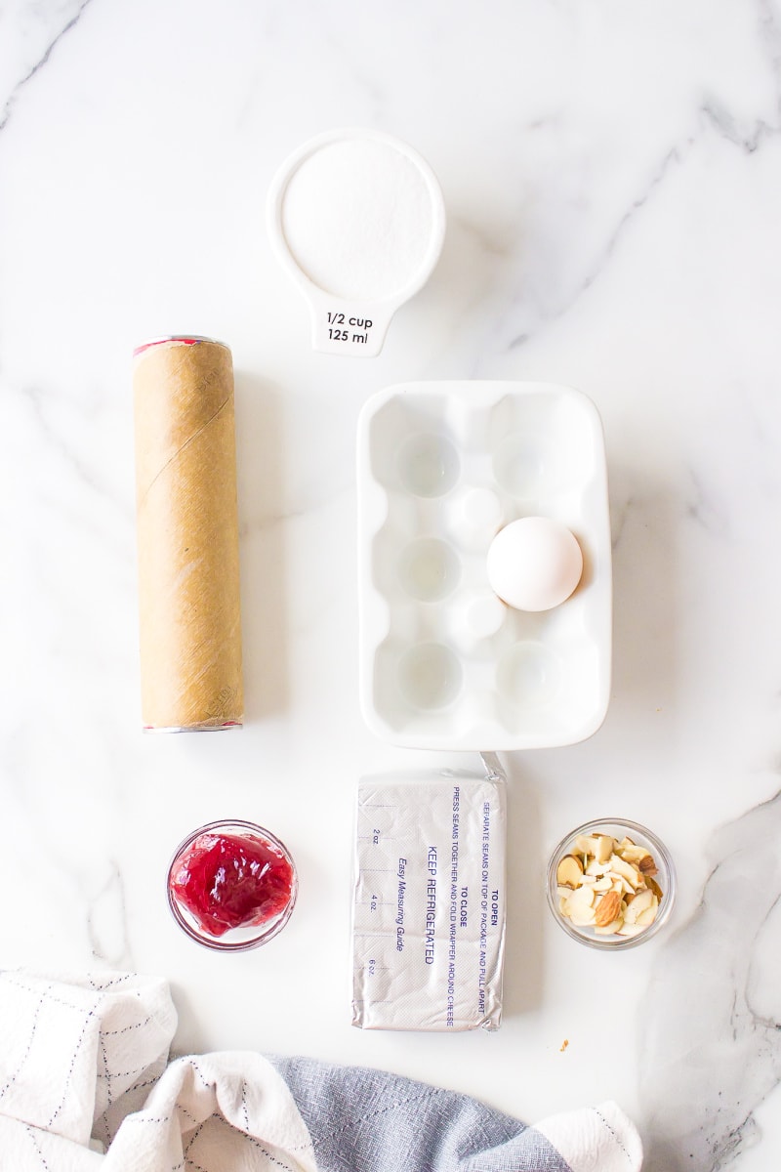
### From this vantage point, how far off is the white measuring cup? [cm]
Depth: 59.1 centimeters.

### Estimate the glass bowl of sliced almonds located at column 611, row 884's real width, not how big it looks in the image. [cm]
Roughly 6.0 centimeters.

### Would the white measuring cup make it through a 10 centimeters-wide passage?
Yep

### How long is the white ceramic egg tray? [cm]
About 16.4 centimeters, I think.

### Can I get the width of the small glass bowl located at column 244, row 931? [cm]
About 6.2 centimeters, judging by the image.

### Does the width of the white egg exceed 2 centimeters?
Yep

